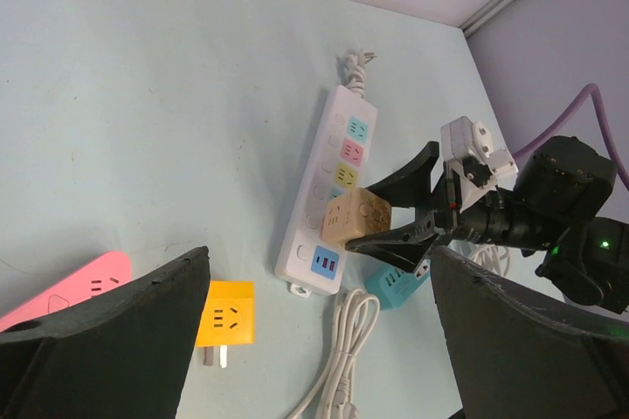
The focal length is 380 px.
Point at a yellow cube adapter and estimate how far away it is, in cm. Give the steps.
Position in the image: (226, 322)
Edge pixels: (225, 281), (225, 345)
Apparent span = 345 − 281 = 64 px
Real span ≈ 5.7 cm
Depth = focal length × real span ÷ apparent span = 380 × 5.7 ÷ 64 = 33.8 cm
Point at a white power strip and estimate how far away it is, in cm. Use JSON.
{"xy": [311, 261], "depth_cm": 44.4}
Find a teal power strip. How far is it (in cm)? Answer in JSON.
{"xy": [390, 284], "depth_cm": 49.9}
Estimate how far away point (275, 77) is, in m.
0.536
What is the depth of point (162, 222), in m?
0.397
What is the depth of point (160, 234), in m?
0.392
